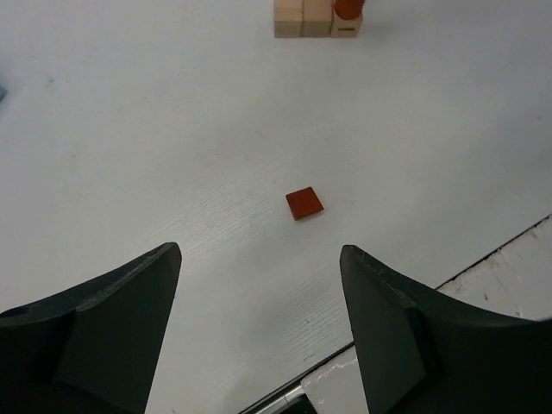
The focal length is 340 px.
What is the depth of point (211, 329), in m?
0.34
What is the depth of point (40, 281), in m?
0.35
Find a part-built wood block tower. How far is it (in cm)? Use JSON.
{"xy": [297, 17], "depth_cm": 33.8}
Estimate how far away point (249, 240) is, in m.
0.35
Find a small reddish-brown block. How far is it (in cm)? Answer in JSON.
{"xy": [304, 202], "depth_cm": 34.8}
